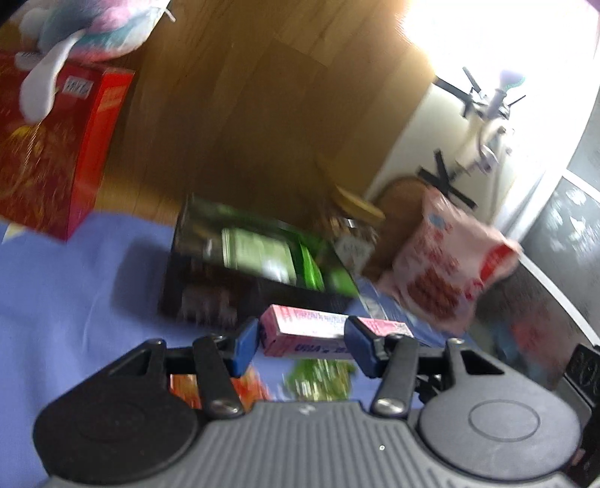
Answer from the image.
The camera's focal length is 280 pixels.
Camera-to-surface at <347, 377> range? 295 millimetres
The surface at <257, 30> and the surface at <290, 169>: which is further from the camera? the surface at <290, 169>
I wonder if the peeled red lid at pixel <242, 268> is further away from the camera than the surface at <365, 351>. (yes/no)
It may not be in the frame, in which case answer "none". none
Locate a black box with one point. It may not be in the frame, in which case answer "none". <240, 277>
